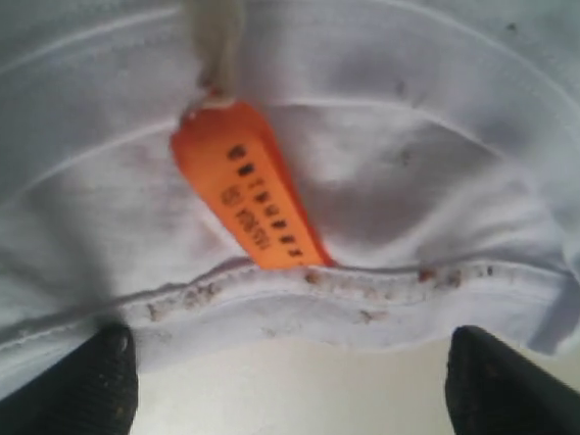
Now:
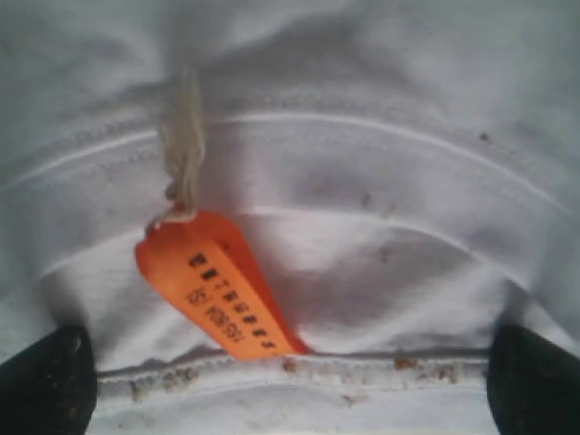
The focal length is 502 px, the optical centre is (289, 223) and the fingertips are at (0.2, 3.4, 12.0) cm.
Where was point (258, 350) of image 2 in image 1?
[284, 259]
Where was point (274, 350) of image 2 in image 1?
[300, 259]
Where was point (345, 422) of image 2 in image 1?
[361, 338]
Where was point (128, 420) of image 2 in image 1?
[142, 338]
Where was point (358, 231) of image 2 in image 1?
[381, 134]
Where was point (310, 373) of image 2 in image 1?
[332, 286]
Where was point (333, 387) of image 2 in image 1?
[353, 301]
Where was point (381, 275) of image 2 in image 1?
[403, 179]
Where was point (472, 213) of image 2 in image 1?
[495, 108]
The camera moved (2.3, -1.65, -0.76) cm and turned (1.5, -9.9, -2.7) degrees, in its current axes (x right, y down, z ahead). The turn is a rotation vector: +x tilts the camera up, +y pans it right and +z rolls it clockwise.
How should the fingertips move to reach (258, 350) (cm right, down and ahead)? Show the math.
Same point in image 1: (284, 259)
Lens distortion: small
With the camera's turn undone = (284, 259) rotated by (-1.5, 9.9, 2.7) degrees = (369, 275)
Parallax in x = 369 − 258 = 111 px
Pixels from centre = 369 − 289 = 80 px
Depth = (focal length × move right − pixels from centre × move ahead) / parallax = (502 × 2.3 − 80 × (-0.76)) / 111 = (1154.6 − (-60.8)) / 111 = 1215.4 / 111 = 10.9 cm
Right of the camera = (x − centre x) × depth / focal length = (258 − 289) × 10.9 / 502 = -0.7 cm
Down from the camera = (y − centre y) × depth / focal length = (350 − 223) × 10.9 / 502 = 2.8 cm
Offset = (right, down, depth) − fingertips = (-0.7, 2.8, 10.9) − (0.2, 3.4, 12.0) = (-0.9, -0.6, -1.1) cm
Would closing now pinch that exact spot? yes
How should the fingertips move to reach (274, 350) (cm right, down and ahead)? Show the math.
Same point in image 1: (300, 259)
Lens distortion: small
With the camera's turn undone = (300, 259) rotated by (-1.5, 9.9, 2.7) degrees = (386, 276)
Parallax in x = 386 − 274 = 112 px
Pixels from centre = 386 − 289 = 97 px
Depth = (focal length × move right − pixels from centre × move ahead) / parallax = (502 × 2.3 − 97 × (-0.76)) / 112 = (1154.6 − (-73.72)) / 112 = 1228.32 / 112 = 11.0 cm
Right of the camera = (x − centre x) × depth / focal length = (274 − 289) × 11.0 / 502 = -0.3 cm
Down from the camera = (y − centre y) × depth / focal length = (350 − 223) × 11.0 / 502 = 2.8 cm
Offset = (right, down, depth) − fingertips = (-0.3, 2.8, 11.0) − (0.2, 3.4, 12.0) = (-0.5, -0.6, -1.0) cm
Would closing now pinch that exact spot? yes
